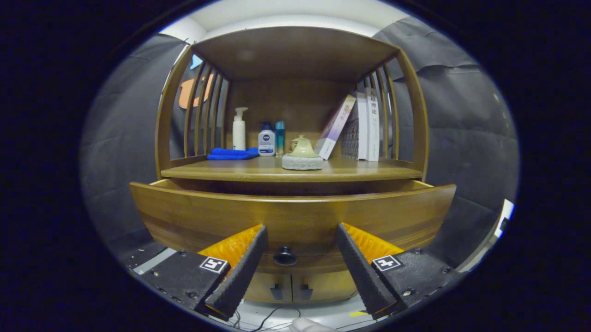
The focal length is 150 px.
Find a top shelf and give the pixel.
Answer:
(295, 50)

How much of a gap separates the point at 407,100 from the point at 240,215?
3.444ft

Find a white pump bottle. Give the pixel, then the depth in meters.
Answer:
(238,130), 0.455 meters

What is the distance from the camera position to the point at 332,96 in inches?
20.62

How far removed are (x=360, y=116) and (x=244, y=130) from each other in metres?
0.379

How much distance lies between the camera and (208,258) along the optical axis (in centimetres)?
6.2

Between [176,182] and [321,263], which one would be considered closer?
[321,263]

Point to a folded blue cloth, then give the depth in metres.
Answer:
(232, 153), 0.402 metres

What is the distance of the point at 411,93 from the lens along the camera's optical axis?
215mm

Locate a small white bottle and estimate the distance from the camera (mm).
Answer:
[266,139], 504 mm

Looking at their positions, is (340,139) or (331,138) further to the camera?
(340,139)

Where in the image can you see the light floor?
[276,318]

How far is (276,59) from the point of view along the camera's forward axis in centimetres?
33.9

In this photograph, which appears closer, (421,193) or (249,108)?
(421,193)

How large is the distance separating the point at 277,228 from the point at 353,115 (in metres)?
0.433

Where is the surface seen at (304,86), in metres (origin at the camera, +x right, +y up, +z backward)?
(0.019, 0.370, -0.511)

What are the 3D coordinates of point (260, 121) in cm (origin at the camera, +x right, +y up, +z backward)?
(-15.1, 20.4, -52.9)

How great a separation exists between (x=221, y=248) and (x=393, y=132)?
42.3cm

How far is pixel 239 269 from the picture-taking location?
0.212 ft

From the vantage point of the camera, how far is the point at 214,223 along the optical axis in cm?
13.9

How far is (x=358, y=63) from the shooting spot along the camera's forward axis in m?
0.332

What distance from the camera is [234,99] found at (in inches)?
19.69

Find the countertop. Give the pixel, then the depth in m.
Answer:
(259, 173), 0.228 m
